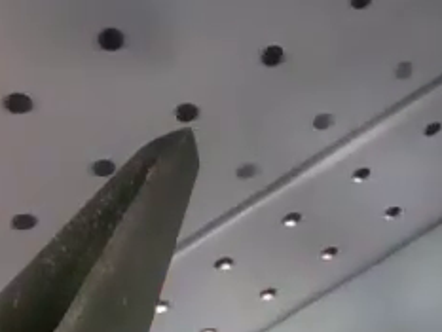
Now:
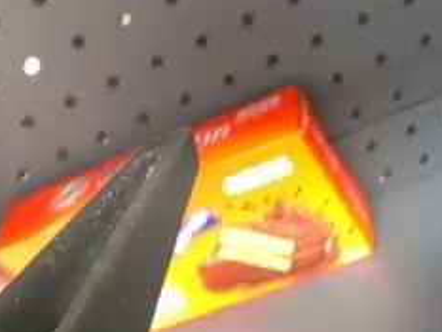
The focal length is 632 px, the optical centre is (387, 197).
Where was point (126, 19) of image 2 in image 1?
out of view
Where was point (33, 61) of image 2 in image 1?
out of view
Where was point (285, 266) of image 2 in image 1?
out of view
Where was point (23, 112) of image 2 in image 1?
out of view
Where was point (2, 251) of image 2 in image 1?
out of view
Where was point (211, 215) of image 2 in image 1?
out of view
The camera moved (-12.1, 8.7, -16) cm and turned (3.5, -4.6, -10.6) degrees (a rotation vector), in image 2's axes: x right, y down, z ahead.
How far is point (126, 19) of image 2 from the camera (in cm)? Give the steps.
Match in image 1: out of view, so can't triangulate
Estimated depth ~ 29.1 cm
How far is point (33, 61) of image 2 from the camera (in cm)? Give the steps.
Match in image 1: out of view, so can't triangulate
Estimated depth ~ 29.4 cm
